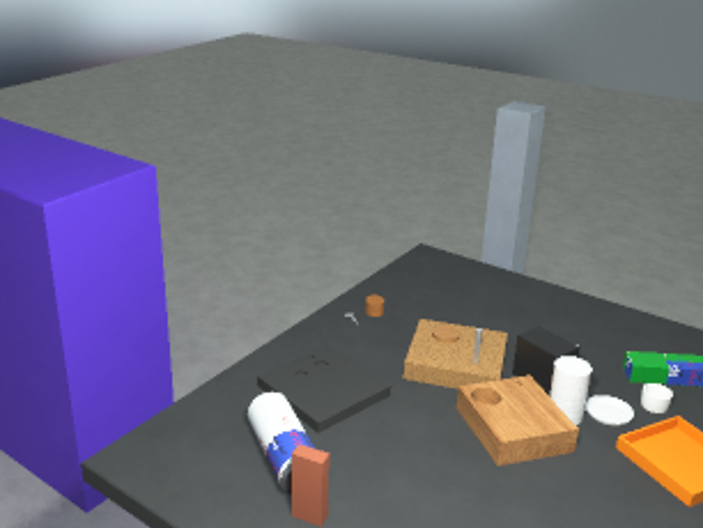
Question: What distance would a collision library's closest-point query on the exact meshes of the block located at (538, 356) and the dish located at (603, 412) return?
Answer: roughly 36 millimetres

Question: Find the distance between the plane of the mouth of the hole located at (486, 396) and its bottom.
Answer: roughly 24 millimetres

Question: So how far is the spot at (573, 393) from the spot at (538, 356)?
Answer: roughly 83 millimetres

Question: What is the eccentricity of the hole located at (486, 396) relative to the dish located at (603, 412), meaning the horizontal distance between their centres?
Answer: roughly 160 millimetres

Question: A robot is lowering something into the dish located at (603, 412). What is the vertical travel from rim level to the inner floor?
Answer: roughly 8 millimetres

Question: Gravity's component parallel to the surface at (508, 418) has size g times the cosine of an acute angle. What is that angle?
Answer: roughly 90 deg

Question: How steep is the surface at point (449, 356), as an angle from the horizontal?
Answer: roughly 1 deg

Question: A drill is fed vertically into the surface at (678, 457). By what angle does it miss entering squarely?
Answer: roughly 1 deg

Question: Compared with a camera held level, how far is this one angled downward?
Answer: roughly 27 deg

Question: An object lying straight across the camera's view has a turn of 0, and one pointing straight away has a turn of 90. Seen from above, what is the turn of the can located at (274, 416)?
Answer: roughly 67 deg

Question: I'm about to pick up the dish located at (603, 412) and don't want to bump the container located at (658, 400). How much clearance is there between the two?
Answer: roughly 24 millimetres

